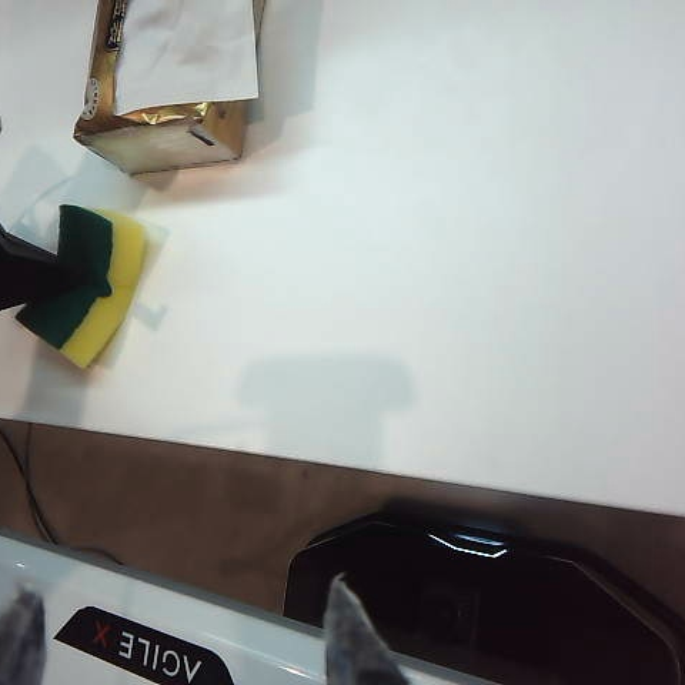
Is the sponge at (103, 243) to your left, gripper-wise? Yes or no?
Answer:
Yes
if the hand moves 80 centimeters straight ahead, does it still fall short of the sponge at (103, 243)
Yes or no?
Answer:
No
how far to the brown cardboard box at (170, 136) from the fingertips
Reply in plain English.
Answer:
Straight-line range from the fingertips to the brown cardboard box at (170, 136): 329 millimeters.
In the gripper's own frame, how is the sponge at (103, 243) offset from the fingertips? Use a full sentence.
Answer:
The hand-frame displacement from the fingertips to the sponge at (103, 243) is 94 millimeters to the left, 87 millimeters down and 332 millimeters forward.
